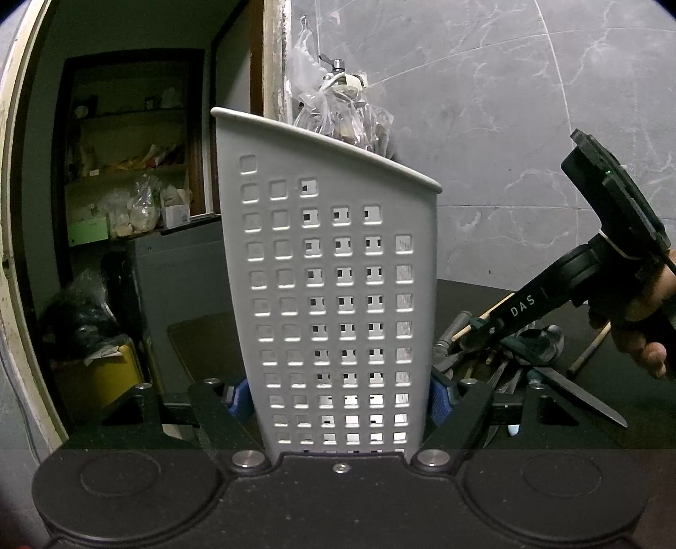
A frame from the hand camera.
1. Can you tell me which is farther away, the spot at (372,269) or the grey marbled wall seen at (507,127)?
the grey marbled wall seen at (507,127)
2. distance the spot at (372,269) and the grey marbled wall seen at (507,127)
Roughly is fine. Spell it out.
four hundred ninety-eight millimetres
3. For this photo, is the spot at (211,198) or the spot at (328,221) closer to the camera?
the spot at (328,221)
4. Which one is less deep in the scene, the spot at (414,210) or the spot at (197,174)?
the spot at (414,210)
